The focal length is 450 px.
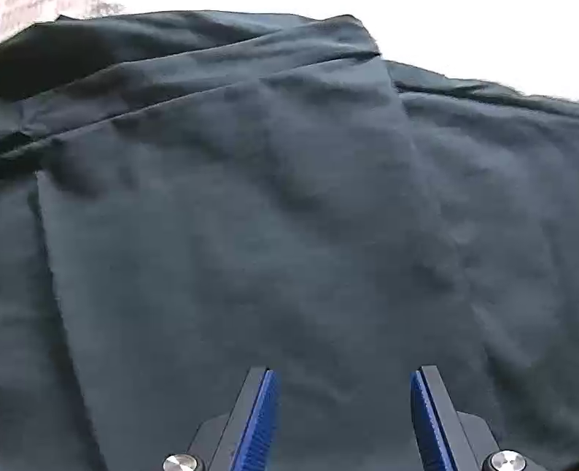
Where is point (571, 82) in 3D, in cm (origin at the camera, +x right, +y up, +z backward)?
(20.3, 11.7, -27.0)

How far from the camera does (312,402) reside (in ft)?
0.544

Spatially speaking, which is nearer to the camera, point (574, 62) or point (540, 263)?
point (540, 263)

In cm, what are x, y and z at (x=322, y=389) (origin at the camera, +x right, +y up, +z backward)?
(1.2, -6.0, -16.8)

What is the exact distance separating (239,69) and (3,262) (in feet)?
0.493

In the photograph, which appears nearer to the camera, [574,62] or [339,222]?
[339,222]

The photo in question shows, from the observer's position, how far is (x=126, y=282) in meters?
0.176

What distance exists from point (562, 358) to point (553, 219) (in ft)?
0.253

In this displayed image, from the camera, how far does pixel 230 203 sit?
0.195m

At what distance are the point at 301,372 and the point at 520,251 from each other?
12.5 centimetres

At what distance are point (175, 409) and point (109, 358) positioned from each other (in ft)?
0.108

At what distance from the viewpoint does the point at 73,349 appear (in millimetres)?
163

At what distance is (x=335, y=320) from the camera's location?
0.180m

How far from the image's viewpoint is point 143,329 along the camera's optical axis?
0.170 m

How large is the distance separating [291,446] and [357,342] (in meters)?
0.050

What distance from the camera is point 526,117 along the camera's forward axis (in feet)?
0.786

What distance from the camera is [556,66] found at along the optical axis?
0.274m

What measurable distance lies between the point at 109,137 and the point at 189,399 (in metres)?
0.124

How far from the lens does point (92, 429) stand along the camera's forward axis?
0.500 ft

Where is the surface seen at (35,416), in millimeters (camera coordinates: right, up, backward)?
(-105, -70, -150)
